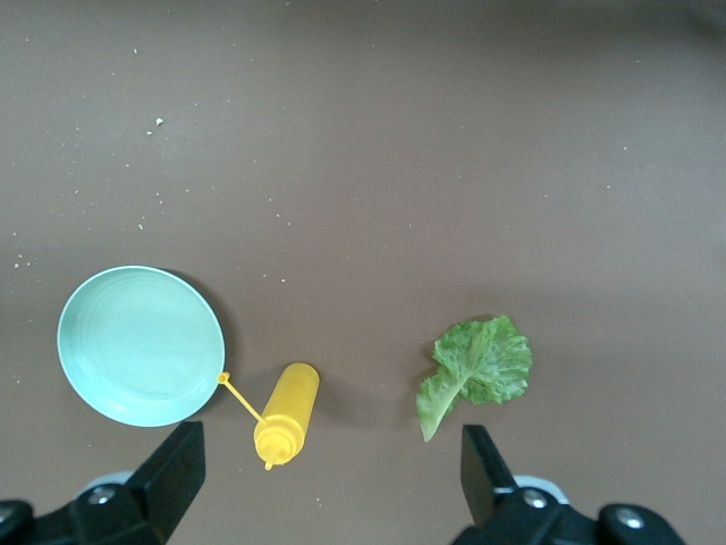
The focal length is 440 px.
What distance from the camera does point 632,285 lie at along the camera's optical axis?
1.708 ft

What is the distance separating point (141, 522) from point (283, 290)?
0.44 meters

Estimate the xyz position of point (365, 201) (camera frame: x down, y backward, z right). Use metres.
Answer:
(-0.084, -0.507, 0.000)

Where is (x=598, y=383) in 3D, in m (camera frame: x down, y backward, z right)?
(0.135, -0.542, 0.289)

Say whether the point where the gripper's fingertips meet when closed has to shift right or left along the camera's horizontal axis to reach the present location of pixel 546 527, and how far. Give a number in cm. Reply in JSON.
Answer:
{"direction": "right", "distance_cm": 5.0}

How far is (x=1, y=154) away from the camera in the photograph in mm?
502

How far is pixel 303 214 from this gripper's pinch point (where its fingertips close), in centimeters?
37.5

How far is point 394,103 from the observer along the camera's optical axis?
0.49 meters

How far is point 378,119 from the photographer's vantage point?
1.613 feet

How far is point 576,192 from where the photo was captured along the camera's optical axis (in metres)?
0.50

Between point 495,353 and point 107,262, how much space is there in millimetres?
477

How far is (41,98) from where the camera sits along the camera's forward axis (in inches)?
19.34

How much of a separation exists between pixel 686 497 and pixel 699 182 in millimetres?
403

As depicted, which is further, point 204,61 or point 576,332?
point 576,332

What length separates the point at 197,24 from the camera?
1.564 ft

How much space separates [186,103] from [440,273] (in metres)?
0.35

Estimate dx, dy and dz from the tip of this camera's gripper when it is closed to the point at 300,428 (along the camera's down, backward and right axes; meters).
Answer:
(0.082, -0.239, -0.050)

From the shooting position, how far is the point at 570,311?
52.7cm

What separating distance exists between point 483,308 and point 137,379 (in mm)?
435

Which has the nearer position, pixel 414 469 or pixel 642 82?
pixel 642 82

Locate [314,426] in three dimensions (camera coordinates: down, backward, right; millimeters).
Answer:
(192, -555, -65)

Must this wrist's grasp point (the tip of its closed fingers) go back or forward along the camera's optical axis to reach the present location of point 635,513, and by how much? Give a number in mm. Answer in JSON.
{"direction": "back", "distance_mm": 69}

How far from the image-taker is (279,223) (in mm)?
512

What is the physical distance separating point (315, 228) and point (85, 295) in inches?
11.05

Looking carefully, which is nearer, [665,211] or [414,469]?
[665,211]
